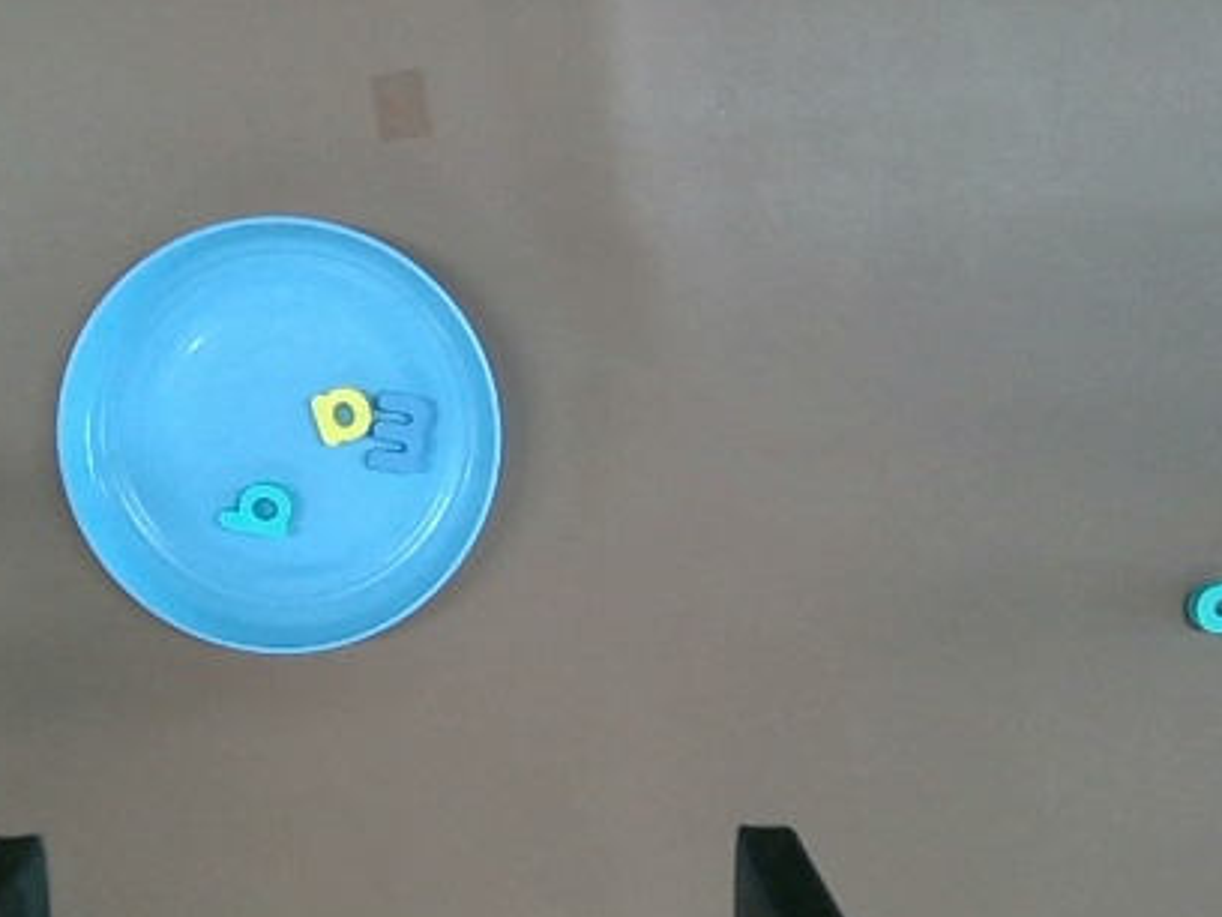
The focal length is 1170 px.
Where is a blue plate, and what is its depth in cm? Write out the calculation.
Location: (178, 489)
Edge pixels: (58, 434), (504, 434)
Span in pixels = 504 - 58 = 446 px
Actual span ≈ 20.1 cm
Distance = focal length * actual span / span in pixels = 1170 * 20.1 / 446 = 52.7 cm
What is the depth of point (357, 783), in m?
0.568
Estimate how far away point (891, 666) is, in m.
0.567
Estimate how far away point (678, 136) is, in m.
0.533
